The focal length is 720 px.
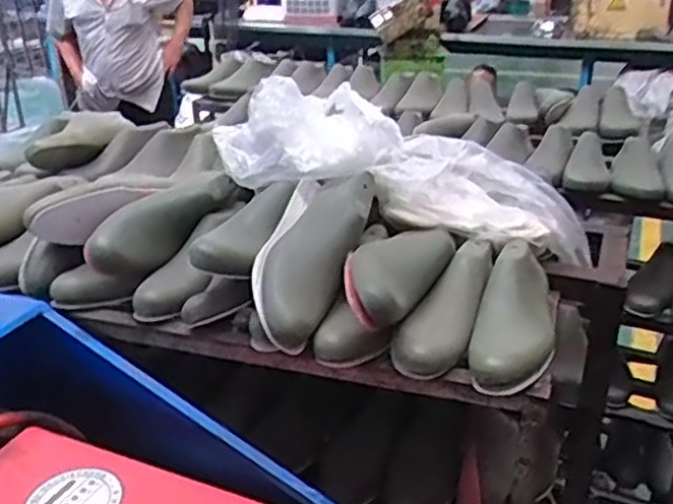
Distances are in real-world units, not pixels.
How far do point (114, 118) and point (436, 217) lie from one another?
0.761 metres

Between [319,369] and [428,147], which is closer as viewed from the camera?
[319,369]

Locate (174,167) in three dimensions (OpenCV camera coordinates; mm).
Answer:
(-323, -169, 1426)

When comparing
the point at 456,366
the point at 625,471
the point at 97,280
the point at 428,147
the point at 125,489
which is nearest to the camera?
the point at 125,489

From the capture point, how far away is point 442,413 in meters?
1.046

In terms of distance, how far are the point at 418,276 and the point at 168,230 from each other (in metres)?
0.386

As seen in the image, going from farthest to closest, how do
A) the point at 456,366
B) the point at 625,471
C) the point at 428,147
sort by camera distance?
the point at 625,471 → the point at 428,147 → the point at 456,366

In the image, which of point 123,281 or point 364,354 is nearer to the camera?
point 364,354

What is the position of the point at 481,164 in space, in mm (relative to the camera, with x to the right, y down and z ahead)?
(223, -135, 1102)

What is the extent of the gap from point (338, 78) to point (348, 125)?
1.092 metres

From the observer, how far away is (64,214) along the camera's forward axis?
1.013 m

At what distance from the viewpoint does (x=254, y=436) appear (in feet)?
3.675

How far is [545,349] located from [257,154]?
488 millimetres

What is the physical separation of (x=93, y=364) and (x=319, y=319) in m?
0.327

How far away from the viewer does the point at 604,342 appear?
1.414m

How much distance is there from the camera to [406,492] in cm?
110.8

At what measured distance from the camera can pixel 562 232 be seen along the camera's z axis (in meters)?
1.049

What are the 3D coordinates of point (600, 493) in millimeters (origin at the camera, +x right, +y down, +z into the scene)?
(590, 540, 1602)

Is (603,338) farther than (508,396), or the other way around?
(603,338)

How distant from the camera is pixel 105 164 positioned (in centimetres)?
139.7

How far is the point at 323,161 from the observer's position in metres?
0.989

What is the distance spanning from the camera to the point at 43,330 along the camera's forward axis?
949 millimetres

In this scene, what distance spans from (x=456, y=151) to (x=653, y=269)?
610 millimetres
